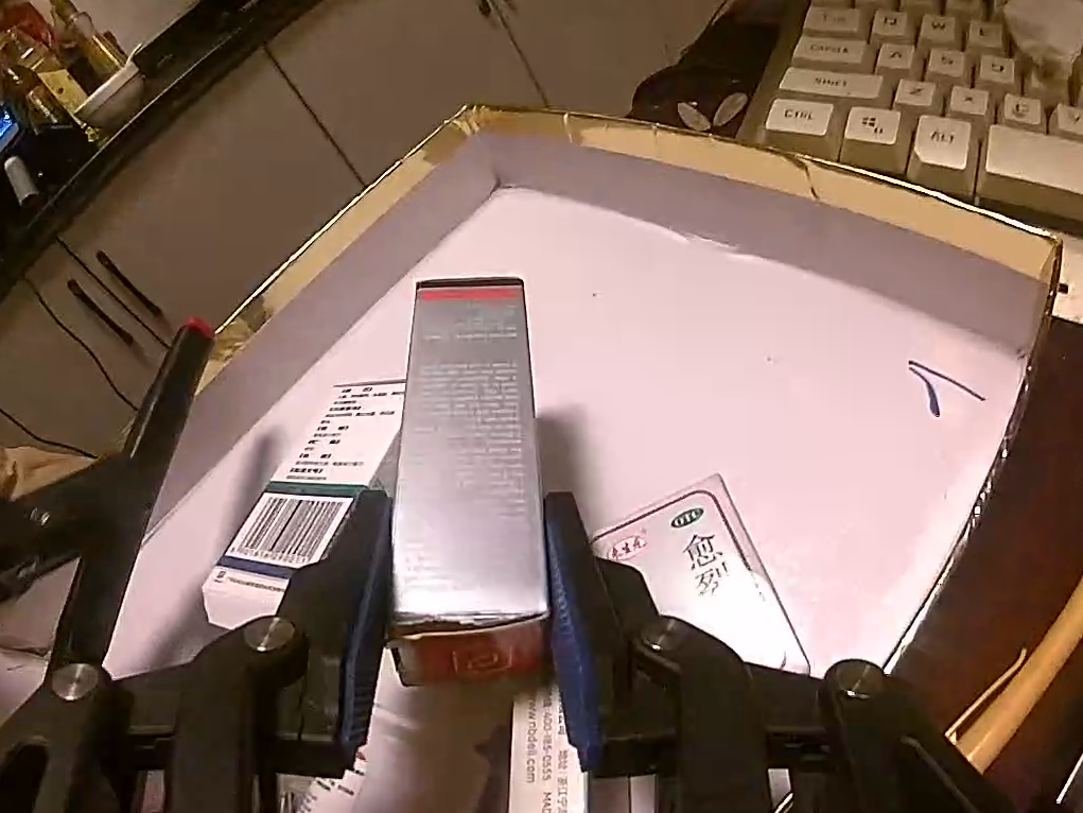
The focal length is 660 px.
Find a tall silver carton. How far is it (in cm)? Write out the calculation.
Pixel: (469, 447)
Edge pixels: (394, 482), (540, 478)
Size in pixels = sqrt((540 - 394)^2 + (482 - 478)^2) = 146 px
Physical size ≈ 2.6 cm
Distance from the camera = focal length * physical size / size in pixels = 660 * 2.6 / 146 = 11.8 cm
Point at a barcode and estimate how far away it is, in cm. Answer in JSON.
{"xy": [293, 523], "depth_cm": 14.7}
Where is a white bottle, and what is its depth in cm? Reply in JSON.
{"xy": [399, 789], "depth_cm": 10.3}
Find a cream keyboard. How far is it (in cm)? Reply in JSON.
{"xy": [1006, 99], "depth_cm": 13.8}
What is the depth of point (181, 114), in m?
0.766
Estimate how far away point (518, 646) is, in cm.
9.9
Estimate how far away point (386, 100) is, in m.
0.949
